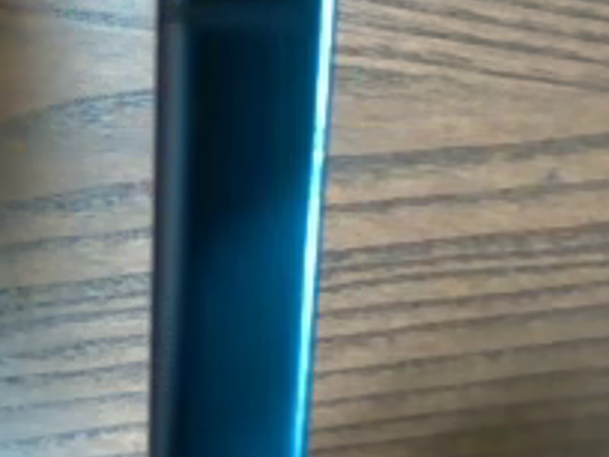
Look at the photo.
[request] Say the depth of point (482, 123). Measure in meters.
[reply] ~0.214 meters
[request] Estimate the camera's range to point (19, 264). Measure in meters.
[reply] ~0.180 meters
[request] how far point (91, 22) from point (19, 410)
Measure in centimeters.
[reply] ~7.9 centimeters
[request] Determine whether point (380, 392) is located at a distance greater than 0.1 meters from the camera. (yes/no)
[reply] yes
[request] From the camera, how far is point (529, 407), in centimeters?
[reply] ~25.2 centimeters
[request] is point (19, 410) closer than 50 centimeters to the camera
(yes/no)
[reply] yes
